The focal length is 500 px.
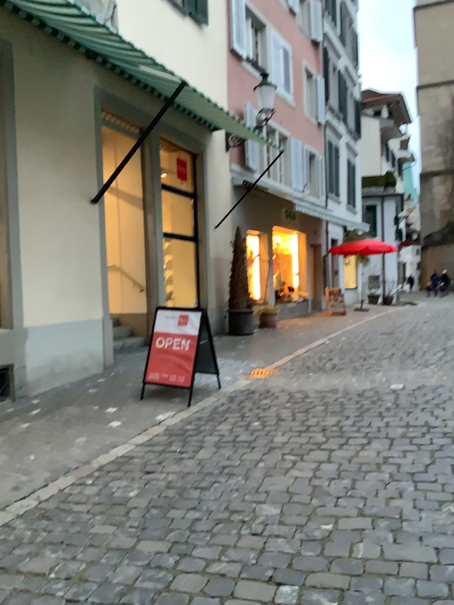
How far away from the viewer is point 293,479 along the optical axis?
314 centimetres

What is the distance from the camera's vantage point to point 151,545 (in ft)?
8.30

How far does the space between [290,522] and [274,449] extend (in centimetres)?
110

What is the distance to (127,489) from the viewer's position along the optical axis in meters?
3.25

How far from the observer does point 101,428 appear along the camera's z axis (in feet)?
15.0

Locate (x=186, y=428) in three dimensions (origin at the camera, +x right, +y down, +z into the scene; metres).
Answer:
(-0.35, 1.17, 4.45)

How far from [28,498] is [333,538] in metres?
2.00

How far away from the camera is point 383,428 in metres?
3.92

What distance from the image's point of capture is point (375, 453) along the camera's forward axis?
3.41 metres

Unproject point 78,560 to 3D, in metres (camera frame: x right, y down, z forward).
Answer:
(-0.73, 1.31, 2.48)

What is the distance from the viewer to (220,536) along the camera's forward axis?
2553 millimetres

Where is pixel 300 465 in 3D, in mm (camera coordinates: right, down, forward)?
(498, 1137, 3354)

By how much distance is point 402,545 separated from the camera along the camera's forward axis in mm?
2285

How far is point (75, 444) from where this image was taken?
13.7 feet

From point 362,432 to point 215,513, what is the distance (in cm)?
155
